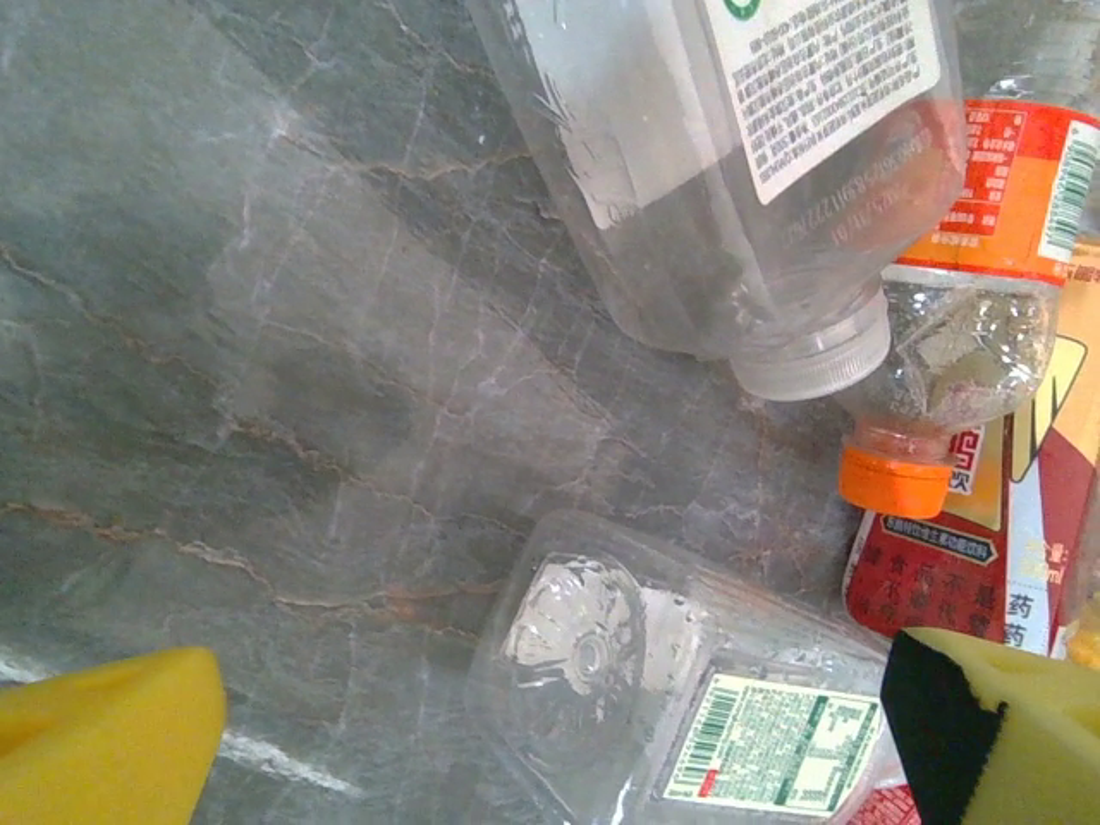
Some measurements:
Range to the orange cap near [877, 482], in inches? 7.8 inches.
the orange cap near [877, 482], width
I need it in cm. It measures about 1.6 centimetres.
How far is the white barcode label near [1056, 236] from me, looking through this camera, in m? About 0.170 metres from the camera.
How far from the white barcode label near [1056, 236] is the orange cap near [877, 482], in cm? Somewhere around 7.8 centimetres.
